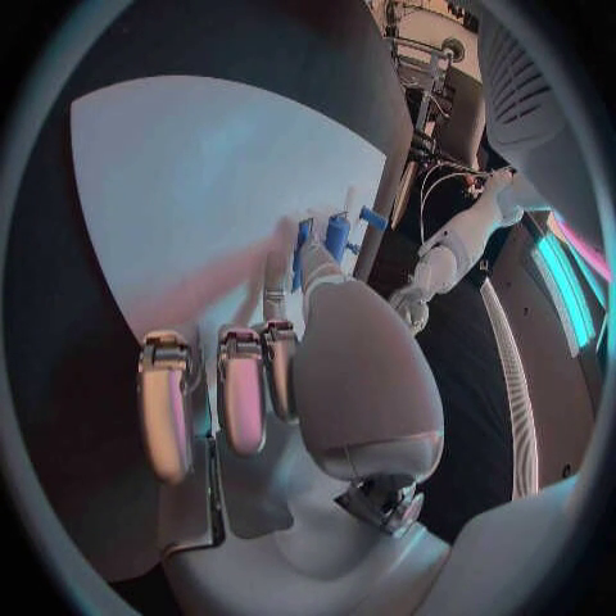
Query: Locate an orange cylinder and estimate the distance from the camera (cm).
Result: No orange cylinder in this image.
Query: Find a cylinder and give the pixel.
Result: (336, 235)
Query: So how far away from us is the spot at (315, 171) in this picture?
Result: About 12.4 centimeters.
